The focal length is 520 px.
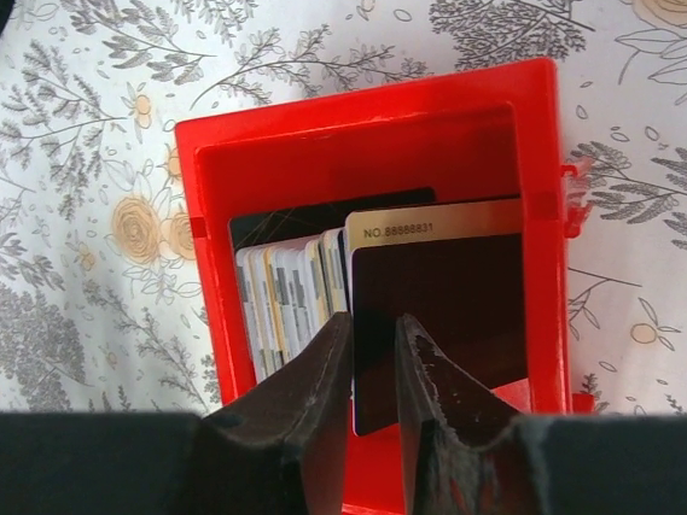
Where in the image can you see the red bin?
(367, 144)

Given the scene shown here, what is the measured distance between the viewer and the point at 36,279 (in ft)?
1.208

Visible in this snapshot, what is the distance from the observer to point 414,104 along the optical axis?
0.446 ft

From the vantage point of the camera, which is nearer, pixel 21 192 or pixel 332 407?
pixel 332 407

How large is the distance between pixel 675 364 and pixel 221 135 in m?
0.180

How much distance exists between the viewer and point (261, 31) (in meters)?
0.241

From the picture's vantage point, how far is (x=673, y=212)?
0.176m

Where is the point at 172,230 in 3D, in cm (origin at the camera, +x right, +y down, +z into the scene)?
(-9.4, -1.5, 29.6)

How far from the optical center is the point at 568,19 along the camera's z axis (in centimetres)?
17.9

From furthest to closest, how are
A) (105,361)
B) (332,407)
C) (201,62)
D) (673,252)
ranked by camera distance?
(105,361), (201,62), (673,252), (332,407)

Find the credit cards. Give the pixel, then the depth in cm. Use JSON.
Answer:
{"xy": [440, 300], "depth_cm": 15.0}

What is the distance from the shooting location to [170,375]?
0.322m

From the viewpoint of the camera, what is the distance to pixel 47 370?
0.386 m

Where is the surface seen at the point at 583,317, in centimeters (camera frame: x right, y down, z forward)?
(9.4, 2.4, 19.8)

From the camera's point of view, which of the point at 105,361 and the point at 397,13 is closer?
the point at 397,13

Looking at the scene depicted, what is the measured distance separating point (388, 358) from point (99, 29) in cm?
25.4

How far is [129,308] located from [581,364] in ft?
0.845

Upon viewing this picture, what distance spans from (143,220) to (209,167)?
15.2 cm

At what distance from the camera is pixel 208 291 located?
178mm
